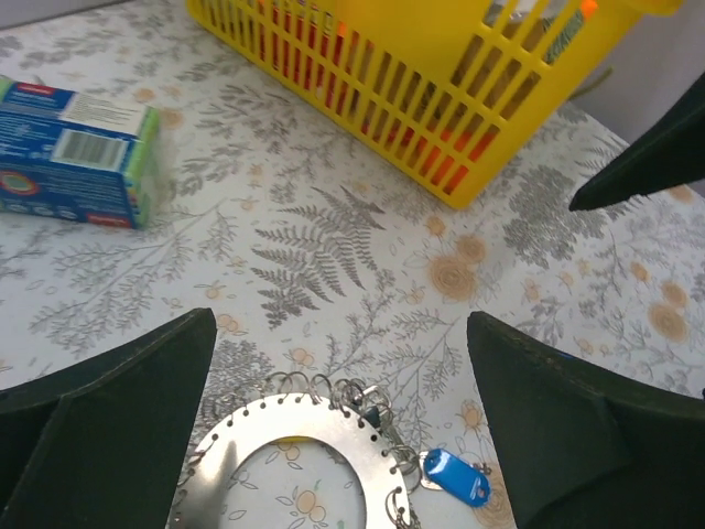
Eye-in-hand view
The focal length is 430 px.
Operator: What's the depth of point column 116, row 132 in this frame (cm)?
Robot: 29.6 cm.
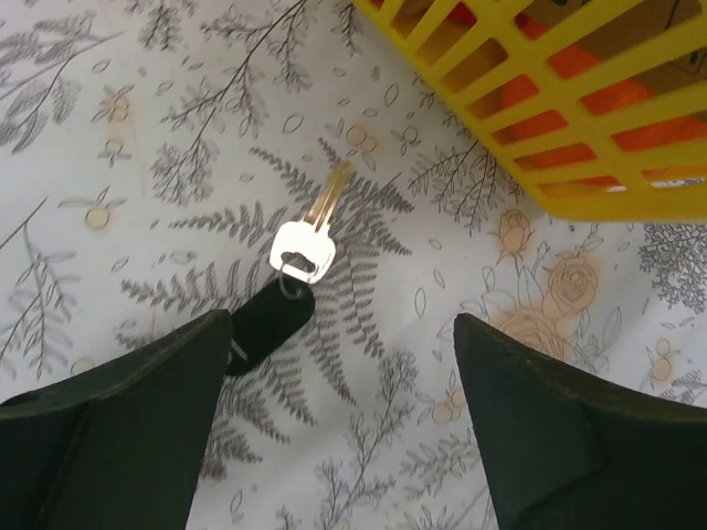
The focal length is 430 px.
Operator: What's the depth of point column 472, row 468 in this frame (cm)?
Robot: 19.1 cm.
